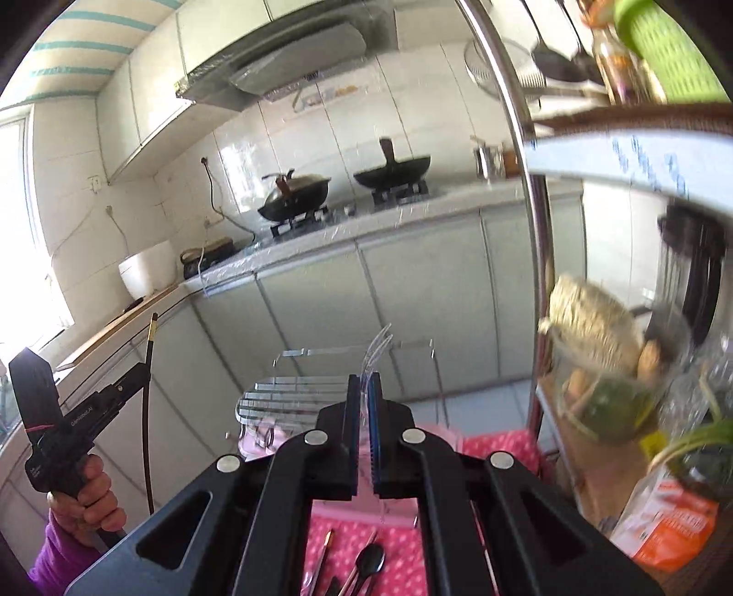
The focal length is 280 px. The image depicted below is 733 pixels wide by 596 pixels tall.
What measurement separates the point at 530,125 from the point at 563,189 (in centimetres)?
58.8

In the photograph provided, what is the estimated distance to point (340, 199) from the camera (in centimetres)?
132.1

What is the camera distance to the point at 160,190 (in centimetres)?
137.5

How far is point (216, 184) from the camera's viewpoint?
1341mm

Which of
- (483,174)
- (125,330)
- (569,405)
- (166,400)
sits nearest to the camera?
(569,405)

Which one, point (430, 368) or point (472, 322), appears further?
point (430, 368)

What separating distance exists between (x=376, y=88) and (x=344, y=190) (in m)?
0.55

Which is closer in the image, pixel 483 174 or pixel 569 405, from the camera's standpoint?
pixel 569 405

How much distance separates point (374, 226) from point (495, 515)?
2.685 feet

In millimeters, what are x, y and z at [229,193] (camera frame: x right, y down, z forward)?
(-767, -668, 1362)

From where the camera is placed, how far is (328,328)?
1.01 meters

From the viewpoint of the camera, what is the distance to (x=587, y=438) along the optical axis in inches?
10.85

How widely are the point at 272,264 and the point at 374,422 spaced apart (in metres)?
0.92

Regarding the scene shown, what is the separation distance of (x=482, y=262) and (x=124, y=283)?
1.64 meters

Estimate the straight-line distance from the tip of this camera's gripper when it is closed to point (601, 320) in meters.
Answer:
0.33

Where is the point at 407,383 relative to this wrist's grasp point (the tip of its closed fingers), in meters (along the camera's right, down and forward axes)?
(0.168, 0.244, 0.957)

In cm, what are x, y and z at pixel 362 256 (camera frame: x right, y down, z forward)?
(-0.8, -17.3, 87.1)

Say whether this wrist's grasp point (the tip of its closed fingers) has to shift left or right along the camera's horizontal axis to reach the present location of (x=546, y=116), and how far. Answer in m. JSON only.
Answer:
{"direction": "right", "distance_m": 0.184}

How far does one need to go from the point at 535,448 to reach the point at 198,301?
1228 mm

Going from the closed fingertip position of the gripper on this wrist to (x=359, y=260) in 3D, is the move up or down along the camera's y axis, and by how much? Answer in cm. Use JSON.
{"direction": "up", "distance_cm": 19.8}

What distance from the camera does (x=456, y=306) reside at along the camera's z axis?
90.1cm

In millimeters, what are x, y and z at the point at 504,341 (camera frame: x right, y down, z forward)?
(507, 108, 940)

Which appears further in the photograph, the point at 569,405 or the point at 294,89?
the point at 294,89

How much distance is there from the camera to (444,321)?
93.3 centimetres

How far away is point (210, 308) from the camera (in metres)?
1.05

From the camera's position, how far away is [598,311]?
10.72 inches

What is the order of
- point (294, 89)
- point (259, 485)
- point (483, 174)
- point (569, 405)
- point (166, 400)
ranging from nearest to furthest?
point (259, 485) < point (569, 405) < point (166, 400) < point (483, 174) < point (294, 89)
